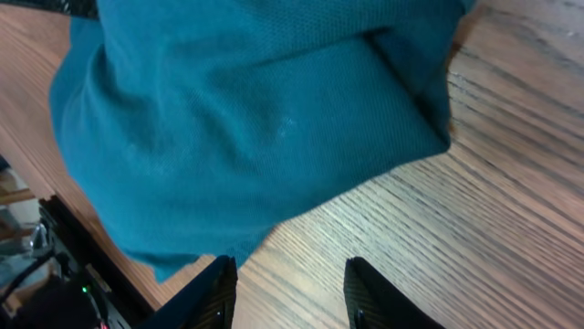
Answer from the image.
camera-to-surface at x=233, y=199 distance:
13.3 cm.
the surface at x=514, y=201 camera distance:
11.7 cm.
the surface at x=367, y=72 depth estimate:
9.8 cm.
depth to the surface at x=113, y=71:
14.2 cm.
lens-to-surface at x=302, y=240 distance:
18.3 cm.
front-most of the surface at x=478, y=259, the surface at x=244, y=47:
The surface at x=244, y=47.
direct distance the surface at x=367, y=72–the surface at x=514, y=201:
8.1 cm.
